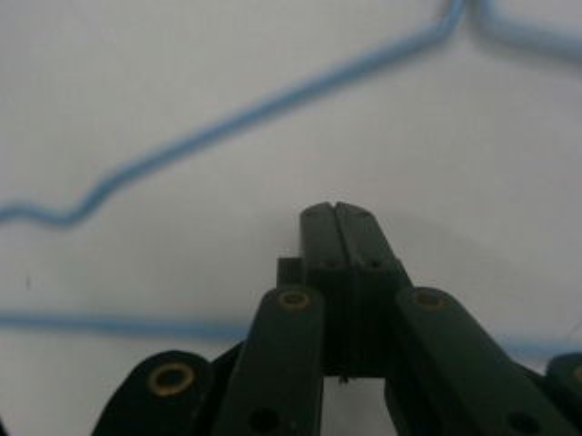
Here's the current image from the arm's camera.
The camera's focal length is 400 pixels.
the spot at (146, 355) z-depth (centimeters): 13
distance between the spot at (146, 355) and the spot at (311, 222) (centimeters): 8
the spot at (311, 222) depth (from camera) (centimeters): 9
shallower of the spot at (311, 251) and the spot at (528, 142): spot at (311, 251)
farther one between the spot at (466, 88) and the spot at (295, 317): spot at (466, 88)
